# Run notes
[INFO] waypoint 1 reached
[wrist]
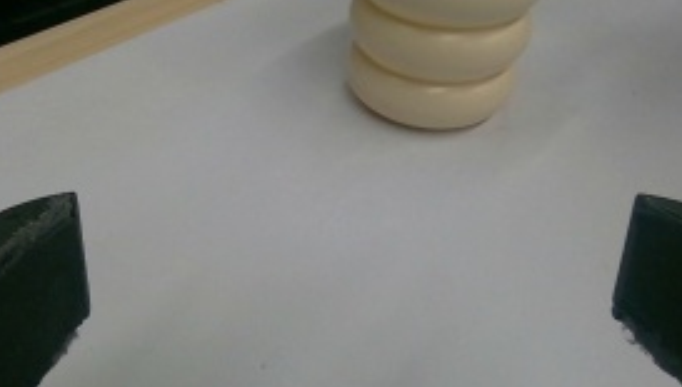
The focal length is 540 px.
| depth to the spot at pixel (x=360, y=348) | 8.8 inches |
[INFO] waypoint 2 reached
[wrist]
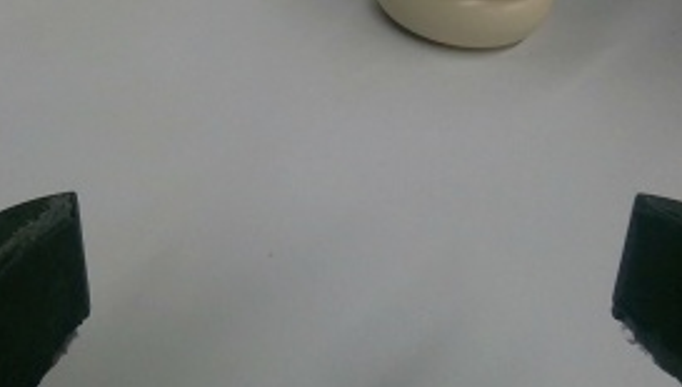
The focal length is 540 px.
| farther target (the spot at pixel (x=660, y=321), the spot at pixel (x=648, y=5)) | The spot at pixel (x=648, y=5) |
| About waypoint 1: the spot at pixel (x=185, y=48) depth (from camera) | 14.7 inches |
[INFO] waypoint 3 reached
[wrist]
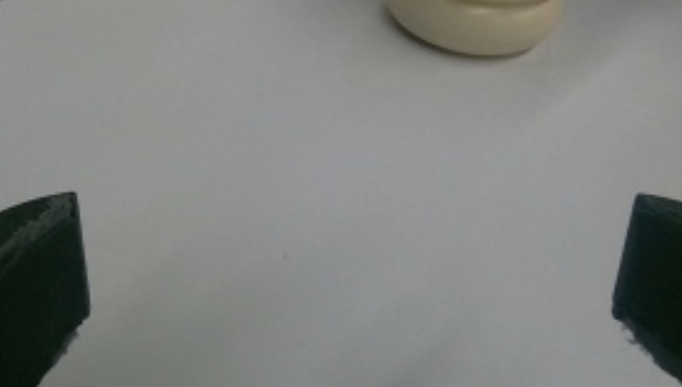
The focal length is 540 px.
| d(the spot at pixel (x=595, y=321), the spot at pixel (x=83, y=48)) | 10.8 inches |
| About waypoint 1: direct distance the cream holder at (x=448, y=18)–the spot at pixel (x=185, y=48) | 7.6 inches |
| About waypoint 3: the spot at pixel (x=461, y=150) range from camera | 10.2 inches |
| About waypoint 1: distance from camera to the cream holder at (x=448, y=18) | 10.6 inches |
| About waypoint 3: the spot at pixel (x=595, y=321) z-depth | 8.1 inches |
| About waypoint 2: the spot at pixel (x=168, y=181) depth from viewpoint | 8.6 inches |
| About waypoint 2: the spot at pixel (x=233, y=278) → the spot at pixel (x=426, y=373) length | 2.8 inches |
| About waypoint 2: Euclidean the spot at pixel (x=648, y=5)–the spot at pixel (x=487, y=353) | 11.8 inches |
